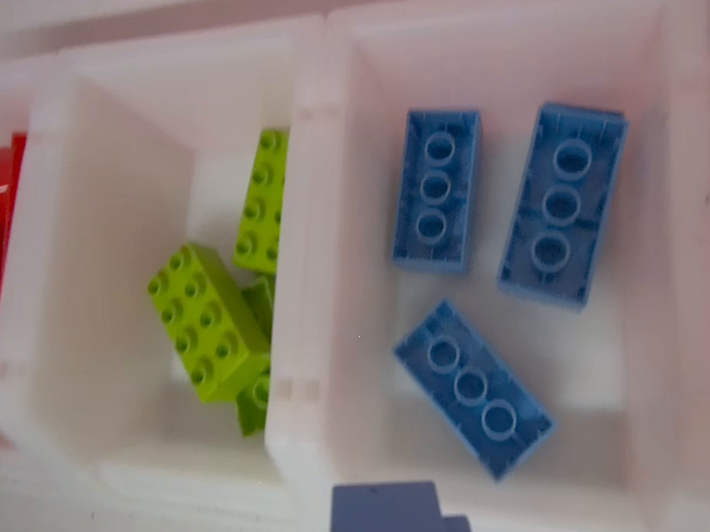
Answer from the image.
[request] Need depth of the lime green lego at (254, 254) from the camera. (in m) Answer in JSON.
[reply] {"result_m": 0.240}
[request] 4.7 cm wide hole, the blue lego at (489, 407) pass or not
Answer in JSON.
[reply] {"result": true}
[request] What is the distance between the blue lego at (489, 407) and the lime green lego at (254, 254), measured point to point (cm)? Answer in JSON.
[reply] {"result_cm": 12.4}
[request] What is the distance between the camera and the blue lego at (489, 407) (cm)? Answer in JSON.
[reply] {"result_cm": 20.1}
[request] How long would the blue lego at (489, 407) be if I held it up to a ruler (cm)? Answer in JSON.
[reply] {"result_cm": 6.3}
